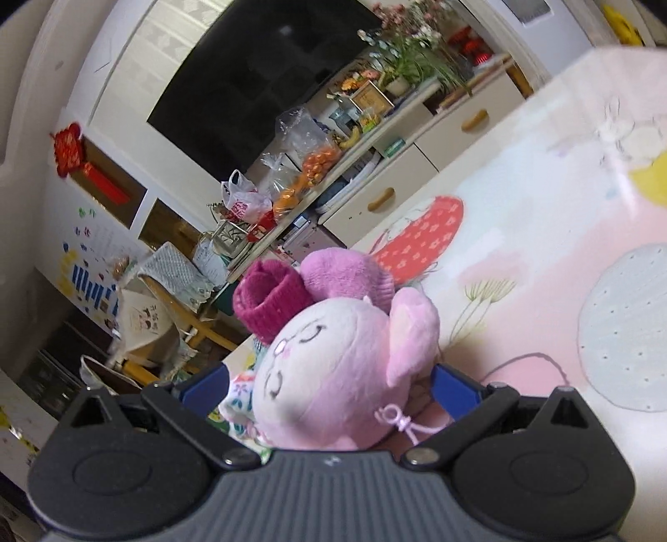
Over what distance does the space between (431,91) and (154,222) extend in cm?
162.9

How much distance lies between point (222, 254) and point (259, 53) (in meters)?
1.026

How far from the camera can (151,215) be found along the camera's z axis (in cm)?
158.7

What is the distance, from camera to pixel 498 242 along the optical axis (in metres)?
0.206

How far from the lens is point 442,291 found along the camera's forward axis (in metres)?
0.225

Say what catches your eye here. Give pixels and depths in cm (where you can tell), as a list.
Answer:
- magenta towel [271,304]: 18.9 cm
- pink plush [334,371]

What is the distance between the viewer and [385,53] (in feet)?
3.306

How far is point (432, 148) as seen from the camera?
1043 millimetres

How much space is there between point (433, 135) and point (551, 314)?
1085 millimetres

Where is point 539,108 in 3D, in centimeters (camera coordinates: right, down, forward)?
(24.4, -21.5, 25.9)

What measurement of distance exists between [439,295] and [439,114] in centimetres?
104.7

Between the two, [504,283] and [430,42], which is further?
[430,42]

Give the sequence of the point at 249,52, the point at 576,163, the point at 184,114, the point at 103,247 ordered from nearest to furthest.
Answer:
the point at 576,163
the point at 249,52
the point at 184,114
the point at 103,247

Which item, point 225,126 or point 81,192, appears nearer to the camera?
point 225,126

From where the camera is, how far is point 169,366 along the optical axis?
5.139ft

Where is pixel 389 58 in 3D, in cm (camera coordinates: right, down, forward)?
(23.4, -96.5, 102.1)

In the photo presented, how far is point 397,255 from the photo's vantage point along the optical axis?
1.029 ft

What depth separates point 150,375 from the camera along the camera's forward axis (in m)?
1.394
